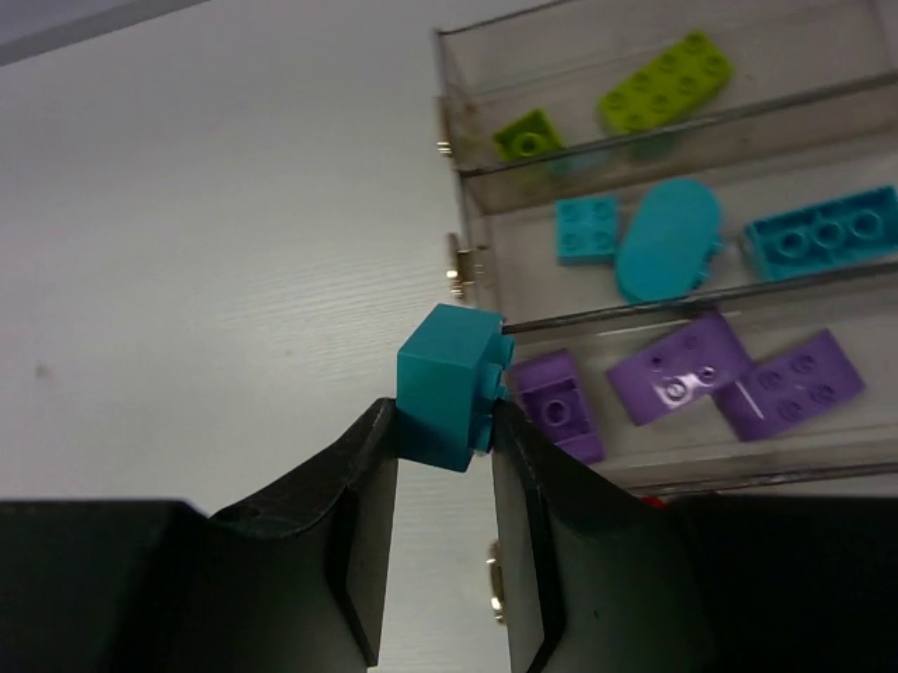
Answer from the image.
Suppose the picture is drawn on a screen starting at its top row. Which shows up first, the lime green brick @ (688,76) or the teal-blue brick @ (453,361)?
the lime green brick
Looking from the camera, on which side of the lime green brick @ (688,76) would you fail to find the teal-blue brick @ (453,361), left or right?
right
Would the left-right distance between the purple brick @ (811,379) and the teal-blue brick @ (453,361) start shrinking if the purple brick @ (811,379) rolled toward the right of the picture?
no
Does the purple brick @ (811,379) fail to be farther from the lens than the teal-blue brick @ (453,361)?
no
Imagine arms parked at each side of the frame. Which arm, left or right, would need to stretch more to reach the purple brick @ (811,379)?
left
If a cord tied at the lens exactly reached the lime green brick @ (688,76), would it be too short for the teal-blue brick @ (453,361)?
no
